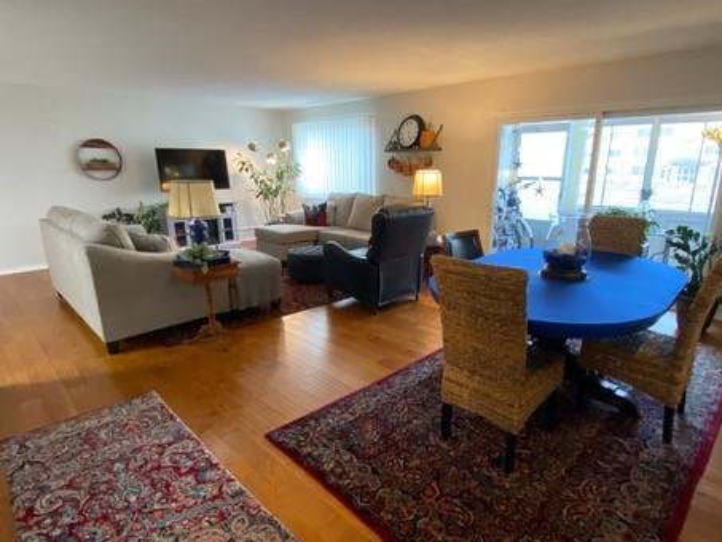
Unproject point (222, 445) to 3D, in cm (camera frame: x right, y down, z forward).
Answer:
(-71, 90, 216)

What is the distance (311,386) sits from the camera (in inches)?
107

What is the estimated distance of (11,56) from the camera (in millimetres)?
4012

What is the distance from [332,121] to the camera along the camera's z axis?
710 cm

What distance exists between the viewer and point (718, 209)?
3.49m

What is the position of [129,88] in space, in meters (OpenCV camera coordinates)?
(-3.14, -2.49, 5.89)

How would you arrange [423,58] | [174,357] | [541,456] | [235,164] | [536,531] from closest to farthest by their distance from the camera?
1. [536,531]
2. [541,456]
3. [174,357]
4. [423,58]
5. [235,164]

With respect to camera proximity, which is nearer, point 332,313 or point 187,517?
point 187,517

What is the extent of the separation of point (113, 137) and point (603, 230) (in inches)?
258

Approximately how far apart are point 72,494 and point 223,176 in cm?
615

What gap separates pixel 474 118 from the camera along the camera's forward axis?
504cm

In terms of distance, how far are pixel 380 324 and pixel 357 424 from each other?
152 centimetres

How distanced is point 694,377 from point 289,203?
7.10m

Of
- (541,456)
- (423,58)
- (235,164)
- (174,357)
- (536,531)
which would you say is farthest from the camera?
(235,164)

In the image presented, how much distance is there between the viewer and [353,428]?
7.36 feet

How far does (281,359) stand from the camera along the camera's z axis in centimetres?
310

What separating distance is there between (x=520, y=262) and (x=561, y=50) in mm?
2156

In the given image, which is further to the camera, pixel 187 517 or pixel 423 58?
pixel 423 58

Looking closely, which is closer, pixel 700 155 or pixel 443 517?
pixel 443 517

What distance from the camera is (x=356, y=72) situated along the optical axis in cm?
447

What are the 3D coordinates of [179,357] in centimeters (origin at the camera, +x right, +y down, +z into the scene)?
(-135, 66, 318)

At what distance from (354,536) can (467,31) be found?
127 inches

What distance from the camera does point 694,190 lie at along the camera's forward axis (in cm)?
427
